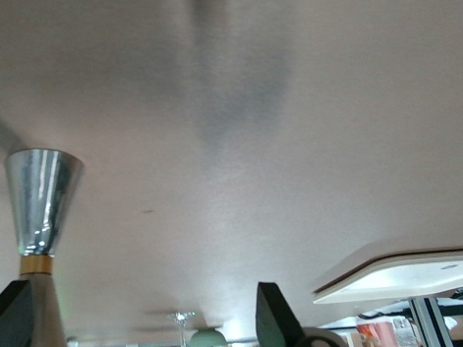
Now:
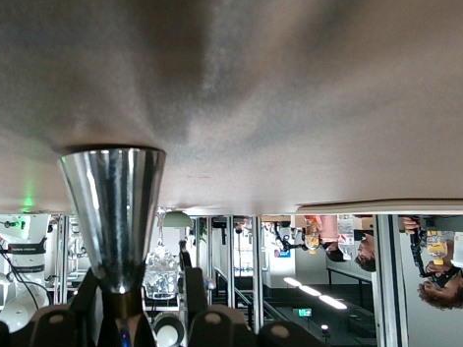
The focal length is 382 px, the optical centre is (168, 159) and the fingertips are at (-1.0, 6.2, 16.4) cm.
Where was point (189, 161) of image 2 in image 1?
[126, 183]
